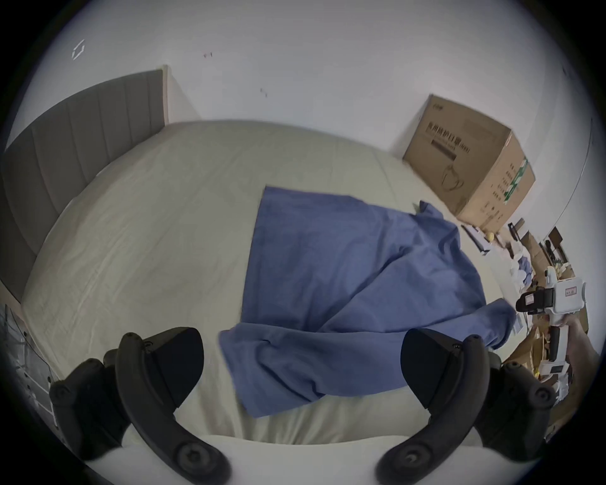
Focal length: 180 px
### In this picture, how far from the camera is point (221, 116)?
77.0 cm

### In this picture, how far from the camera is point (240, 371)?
15.5 cm

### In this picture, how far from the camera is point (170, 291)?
19.7 cm

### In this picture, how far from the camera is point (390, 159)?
83.8 cm

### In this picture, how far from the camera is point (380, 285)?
26.6 cm

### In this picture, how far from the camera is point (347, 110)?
78.9 cm

